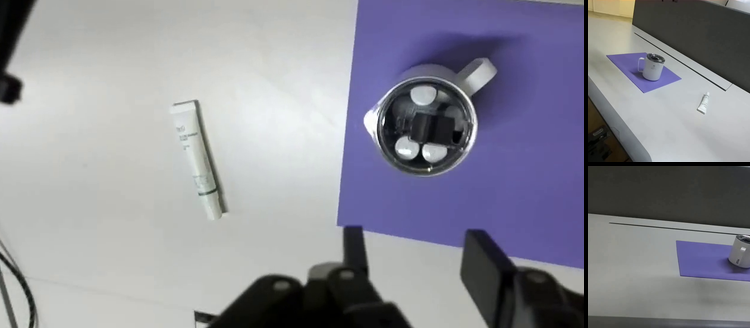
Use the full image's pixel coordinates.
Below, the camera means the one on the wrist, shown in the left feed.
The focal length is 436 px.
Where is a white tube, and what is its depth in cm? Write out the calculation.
Location: (195, 153)
Edge pixels: (181, 103), (211, 220)
Apparent size = sqrt((211 - 181)^2 + (220 - 103)^2) = 121 px
Actual size ≈ 14.3 cm
Depth = focal length * actual size / apparent size = 436 * 14.3 / 121 = 51.5 cm
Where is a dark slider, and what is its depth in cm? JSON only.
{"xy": [432, 129], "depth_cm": 36.8}
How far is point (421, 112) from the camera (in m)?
0.38
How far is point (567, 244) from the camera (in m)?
0.48
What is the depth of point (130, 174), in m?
0.57
